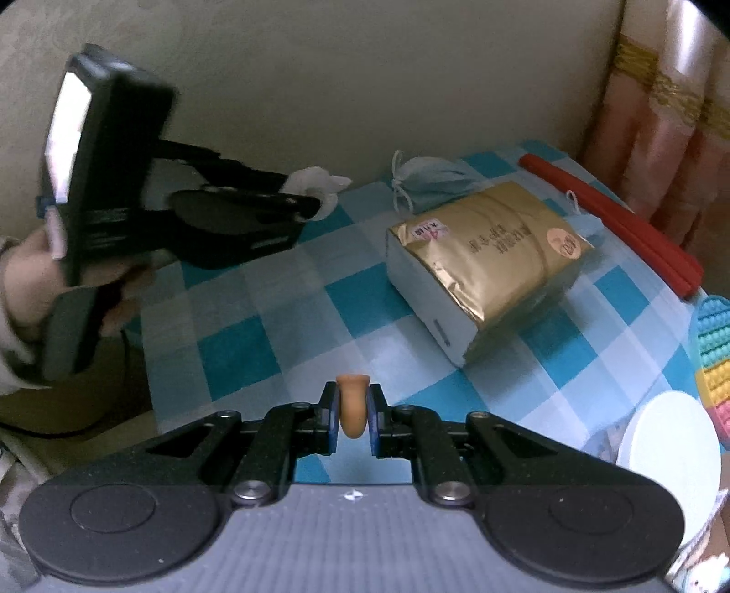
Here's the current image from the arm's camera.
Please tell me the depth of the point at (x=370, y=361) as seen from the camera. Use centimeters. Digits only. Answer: 22.9
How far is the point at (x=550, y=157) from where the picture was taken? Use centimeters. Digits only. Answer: 37.3
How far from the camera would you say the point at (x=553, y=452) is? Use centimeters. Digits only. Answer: 7.0
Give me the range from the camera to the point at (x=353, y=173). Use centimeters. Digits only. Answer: 32.4
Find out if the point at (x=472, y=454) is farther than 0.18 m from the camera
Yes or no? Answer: No.
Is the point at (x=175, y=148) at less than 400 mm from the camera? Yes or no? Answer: Yes.
